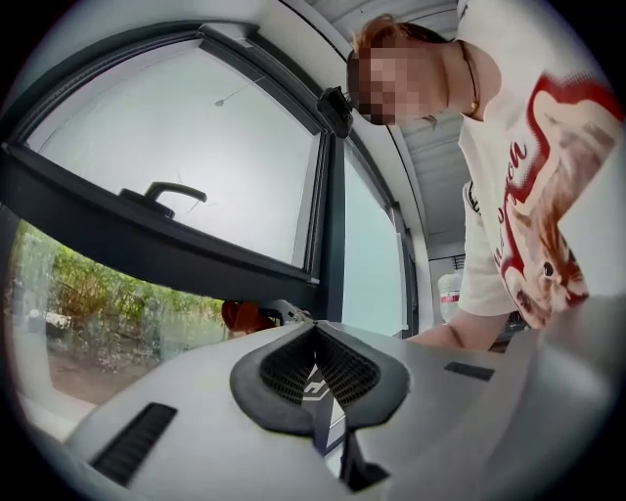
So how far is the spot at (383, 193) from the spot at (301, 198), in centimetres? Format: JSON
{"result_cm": 196.5}
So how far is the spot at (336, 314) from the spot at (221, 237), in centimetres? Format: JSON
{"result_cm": 34.9}
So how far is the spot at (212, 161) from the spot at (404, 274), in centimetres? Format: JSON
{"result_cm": 208.9}
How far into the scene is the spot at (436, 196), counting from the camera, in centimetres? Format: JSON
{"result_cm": 218.6}
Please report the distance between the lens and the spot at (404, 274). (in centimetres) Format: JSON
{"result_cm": 172.5}
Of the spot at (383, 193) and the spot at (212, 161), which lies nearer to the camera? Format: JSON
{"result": "spot at (212, 161)"}
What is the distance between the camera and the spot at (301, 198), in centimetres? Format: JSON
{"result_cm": 53.7}
